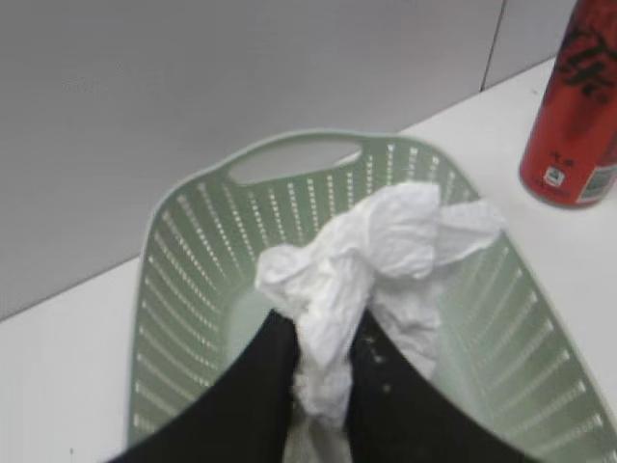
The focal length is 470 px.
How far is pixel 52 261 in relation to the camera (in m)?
0.302

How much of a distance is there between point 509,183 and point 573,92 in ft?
0.276

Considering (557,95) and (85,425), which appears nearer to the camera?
(85,425)

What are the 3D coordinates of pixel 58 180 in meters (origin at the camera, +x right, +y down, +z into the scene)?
(-0.143, -0.021, 0.269)

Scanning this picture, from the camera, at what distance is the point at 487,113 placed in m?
0.383

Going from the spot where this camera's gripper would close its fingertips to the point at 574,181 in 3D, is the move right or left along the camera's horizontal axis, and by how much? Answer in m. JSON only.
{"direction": "right", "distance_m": 0.162}

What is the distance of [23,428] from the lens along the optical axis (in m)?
0.231

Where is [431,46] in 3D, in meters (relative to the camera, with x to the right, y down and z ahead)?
(0.092, -0.132, 0.367)

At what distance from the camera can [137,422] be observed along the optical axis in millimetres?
176

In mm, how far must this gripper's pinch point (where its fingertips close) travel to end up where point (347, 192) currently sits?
152

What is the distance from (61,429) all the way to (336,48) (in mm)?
274

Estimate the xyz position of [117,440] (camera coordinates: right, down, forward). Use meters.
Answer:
(-0.093, 0.106, 0.229)

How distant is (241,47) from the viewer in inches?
11.21

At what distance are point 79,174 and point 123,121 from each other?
40 mm

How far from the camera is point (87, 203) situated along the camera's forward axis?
0.951ft

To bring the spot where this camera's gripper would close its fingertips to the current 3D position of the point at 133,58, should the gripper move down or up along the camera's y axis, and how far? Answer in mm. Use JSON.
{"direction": "up", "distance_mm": 117}

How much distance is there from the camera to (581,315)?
10.62 inches

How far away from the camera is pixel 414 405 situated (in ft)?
0.247

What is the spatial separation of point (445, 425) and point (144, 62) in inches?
9.66

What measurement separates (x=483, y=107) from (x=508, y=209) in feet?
0.360

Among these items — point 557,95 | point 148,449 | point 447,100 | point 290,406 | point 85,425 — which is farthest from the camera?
point 447,100

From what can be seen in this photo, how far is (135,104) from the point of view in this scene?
0.270 m

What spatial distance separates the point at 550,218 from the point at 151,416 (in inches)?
10.47

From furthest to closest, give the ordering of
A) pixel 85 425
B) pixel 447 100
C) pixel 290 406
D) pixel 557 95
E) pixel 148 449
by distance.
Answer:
pixel 447 100 > pixel 557 95 > pixel 85 425 > pixel 290 406 > pixel 148 449

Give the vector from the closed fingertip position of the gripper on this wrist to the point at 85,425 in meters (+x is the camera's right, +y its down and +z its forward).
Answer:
(-0.111, 0.068, 0.110)

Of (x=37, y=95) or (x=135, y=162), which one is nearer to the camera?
(x=37, y=95)
